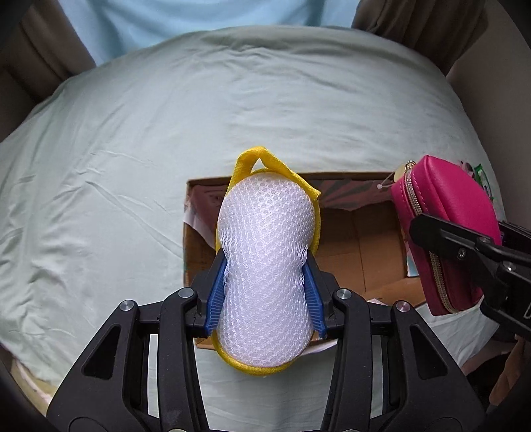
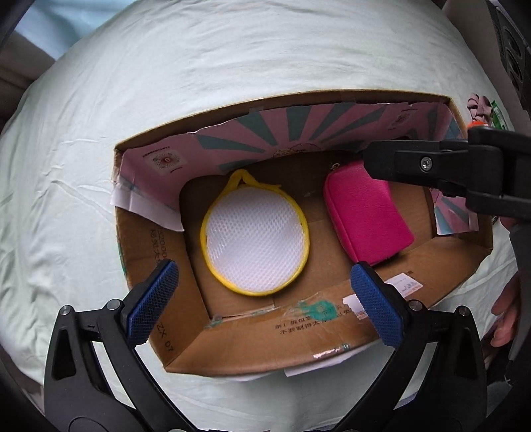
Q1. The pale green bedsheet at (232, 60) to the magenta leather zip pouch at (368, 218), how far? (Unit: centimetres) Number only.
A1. 26.2

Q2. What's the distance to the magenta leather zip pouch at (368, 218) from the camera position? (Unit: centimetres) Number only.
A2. 16.6

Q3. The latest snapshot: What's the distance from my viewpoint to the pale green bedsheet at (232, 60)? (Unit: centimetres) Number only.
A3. 23.2

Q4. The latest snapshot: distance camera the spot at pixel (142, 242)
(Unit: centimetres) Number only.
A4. 12.9

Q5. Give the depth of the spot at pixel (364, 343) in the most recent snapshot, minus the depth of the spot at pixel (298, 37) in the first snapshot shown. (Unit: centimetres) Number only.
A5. -31.8

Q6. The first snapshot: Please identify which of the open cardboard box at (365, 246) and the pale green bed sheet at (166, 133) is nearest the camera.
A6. open cardboard box

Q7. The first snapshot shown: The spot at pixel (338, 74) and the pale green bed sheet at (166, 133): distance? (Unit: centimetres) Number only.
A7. 41.8

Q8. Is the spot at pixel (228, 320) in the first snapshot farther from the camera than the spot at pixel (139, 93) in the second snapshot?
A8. No

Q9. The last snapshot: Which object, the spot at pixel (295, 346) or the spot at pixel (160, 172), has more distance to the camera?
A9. spot at pixel (160, 172)

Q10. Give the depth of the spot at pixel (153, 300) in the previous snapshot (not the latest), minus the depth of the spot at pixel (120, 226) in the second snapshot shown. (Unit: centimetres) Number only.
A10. 13.6

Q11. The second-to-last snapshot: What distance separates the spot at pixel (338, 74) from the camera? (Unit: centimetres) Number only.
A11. 40.7

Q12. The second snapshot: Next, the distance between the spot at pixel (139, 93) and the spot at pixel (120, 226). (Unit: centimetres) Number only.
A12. 23.7

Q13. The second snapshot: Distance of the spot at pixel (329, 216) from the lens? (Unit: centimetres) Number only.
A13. 20.2

